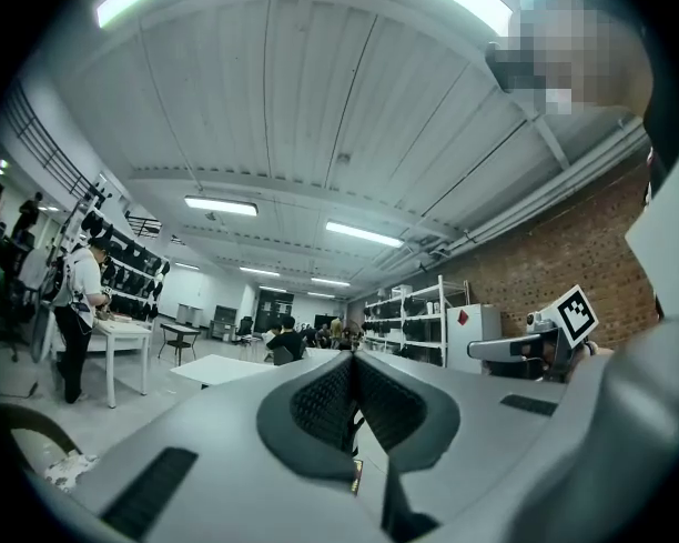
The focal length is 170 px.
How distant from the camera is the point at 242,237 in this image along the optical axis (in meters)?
3.602

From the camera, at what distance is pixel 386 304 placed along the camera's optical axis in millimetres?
3726

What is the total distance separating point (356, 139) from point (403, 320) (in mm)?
2950

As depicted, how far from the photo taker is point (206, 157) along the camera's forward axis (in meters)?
1.604

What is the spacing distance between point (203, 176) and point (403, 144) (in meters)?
2.544

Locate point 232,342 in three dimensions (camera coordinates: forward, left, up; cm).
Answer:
(452.3, 333.6, -219.5)

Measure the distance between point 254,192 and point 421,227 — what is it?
255.8 centimetres

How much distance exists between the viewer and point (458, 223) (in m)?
2.373

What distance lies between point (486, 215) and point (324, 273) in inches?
162.41

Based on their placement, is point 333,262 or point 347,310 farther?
point 347,310

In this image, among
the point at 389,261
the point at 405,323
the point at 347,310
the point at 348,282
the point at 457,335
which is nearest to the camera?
the point at 457,335

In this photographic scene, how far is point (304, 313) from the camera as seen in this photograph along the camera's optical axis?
5123 mm

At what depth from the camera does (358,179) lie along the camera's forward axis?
6.283ft

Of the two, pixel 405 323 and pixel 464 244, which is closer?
pixel 464 244

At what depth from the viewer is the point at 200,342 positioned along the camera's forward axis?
382.0cm

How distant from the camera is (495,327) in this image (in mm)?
1564

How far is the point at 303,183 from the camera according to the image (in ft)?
6.713

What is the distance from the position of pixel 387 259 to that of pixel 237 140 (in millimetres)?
3349

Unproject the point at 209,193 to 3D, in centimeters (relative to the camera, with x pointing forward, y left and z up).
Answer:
(225.3, 216.3, 127.9)

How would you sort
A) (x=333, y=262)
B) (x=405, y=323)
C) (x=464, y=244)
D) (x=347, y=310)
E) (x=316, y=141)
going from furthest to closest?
1. (x=347, y=310)
2. (x=333, y=262)
3. (x=405, y=323)
4. (x=464, y=244)
5. (x=316, y=141)

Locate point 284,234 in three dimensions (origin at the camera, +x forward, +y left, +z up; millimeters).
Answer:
(3440, 1166, 776)

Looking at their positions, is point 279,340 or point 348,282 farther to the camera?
point 348,282

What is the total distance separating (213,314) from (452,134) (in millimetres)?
6312
